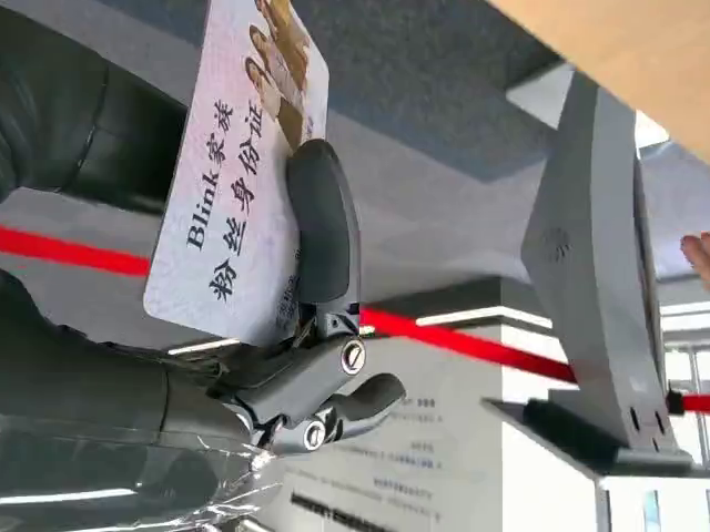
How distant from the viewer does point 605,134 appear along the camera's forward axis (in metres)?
1.29

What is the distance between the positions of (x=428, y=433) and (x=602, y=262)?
8.454 ft

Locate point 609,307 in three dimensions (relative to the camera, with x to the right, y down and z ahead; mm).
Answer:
(597, 98, 1170)

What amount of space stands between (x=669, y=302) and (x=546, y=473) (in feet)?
5.03

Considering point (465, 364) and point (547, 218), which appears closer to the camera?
point (547, 218)

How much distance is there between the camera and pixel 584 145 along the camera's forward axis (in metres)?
1.26

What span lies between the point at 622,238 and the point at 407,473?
2746mm

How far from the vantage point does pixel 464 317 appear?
11.809 ft

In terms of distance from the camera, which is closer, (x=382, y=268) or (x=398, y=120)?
(x=398, y=120)

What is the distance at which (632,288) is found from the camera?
1.27 metres

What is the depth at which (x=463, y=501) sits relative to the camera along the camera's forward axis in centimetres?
310.3

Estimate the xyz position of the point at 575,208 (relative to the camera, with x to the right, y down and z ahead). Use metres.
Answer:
(0.552, -0.144, 1.247)

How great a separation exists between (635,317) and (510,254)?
180.8 cm

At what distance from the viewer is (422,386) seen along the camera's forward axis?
3.65 metres

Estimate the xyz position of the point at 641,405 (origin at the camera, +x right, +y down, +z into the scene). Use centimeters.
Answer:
(64.1, 31.3, 111.5)

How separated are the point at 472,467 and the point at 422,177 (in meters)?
2.03

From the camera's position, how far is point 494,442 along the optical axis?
306.3 centimetres

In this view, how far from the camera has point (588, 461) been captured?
37.59 inches

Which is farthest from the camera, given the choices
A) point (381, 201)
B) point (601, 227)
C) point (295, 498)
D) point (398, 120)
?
point (295, 498)

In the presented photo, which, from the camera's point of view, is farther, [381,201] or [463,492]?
[463,492]

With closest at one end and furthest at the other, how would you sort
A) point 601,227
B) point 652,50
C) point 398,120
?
point 652,50
point 601,227
point 398,120

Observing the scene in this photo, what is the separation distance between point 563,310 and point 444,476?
2.45m

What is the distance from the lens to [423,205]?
7.751 feet
